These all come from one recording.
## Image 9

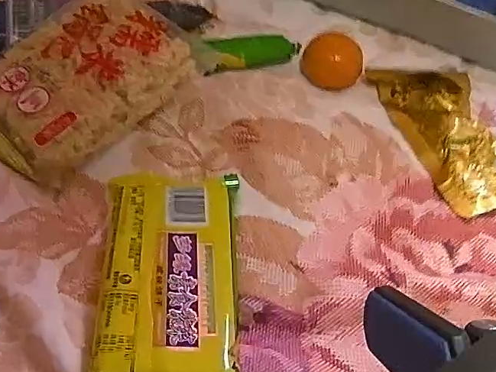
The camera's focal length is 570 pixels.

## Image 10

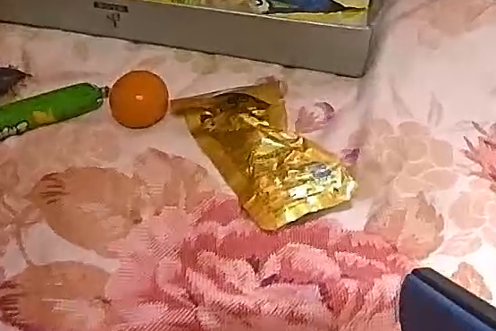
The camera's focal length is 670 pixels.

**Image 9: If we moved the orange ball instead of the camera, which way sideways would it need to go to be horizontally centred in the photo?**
Left.

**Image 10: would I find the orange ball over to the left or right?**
Left.

